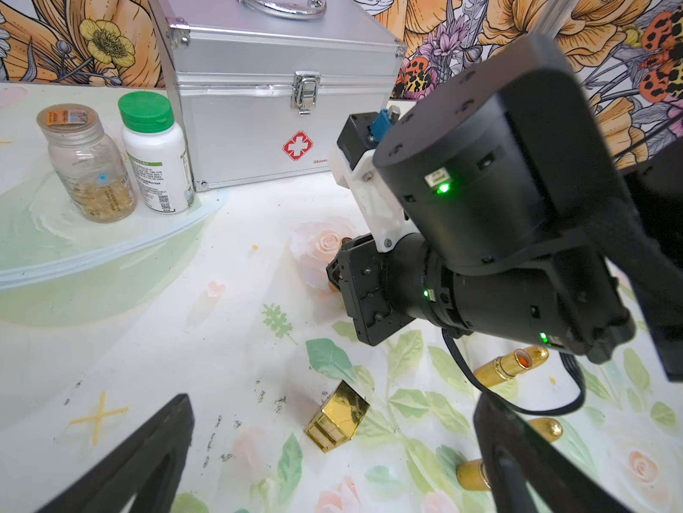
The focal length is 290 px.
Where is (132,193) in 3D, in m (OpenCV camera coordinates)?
(-0.220, -0.062, 0.298)

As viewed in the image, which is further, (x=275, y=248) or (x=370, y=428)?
(x=275, y=248)

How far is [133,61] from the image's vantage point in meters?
0.44

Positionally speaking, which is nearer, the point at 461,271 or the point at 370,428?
the point at 461,271

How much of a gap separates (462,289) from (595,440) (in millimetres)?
277

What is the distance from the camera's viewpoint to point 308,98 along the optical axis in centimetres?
31.1

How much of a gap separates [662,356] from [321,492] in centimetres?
21.2

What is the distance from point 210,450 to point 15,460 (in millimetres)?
117

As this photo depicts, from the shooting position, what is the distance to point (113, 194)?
0.28 m

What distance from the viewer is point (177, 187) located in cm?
29.5

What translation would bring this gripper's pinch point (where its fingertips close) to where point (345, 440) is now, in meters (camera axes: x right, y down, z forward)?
(0.004, 0.055, 0.079)

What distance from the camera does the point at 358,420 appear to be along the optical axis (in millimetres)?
177

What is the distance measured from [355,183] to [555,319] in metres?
0.14

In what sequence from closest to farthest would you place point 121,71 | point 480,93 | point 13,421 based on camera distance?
point 480,93
point 13,421
point 121,71

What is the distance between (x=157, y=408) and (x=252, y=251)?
0.15m

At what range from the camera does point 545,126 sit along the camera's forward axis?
3.38 inches

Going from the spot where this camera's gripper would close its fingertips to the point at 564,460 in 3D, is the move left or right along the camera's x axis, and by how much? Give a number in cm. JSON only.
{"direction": "right", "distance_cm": 5.4}

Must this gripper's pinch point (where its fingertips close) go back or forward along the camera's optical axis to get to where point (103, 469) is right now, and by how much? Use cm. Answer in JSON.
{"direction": "back", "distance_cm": 3.3}

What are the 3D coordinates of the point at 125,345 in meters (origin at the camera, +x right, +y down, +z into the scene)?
(-0.178, 0.068, 0.237)

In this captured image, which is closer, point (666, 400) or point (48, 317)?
point (48, 317)

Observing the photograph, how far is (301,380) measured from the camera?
25.5cm

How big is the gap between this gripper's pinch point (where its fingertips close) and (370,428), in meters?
0.17

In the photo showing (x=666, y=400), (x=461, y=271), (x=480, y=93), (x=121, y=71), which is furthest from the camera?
(x=121, y=71)

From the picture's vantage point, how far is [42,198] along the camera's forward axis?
11.50 inches

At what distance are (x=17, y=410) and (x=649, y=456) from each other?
544 mm

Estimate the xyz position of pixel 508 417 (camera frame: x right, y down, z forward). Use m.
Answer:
(0.048, 0.043, 0.085)

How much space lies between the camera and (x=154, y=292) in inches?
10.48
